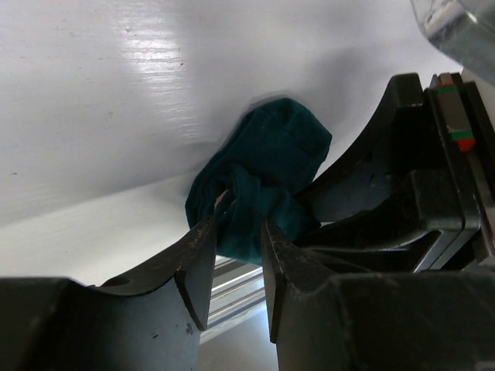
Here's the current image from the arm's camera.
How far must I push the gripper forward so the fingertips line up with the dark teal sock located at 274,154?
5.3 cm
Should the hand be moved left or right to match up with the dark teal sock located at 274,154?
Right
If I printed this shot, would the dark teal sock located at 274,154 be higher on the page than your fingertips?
Yes
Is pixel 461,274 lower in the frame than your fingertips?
Yes
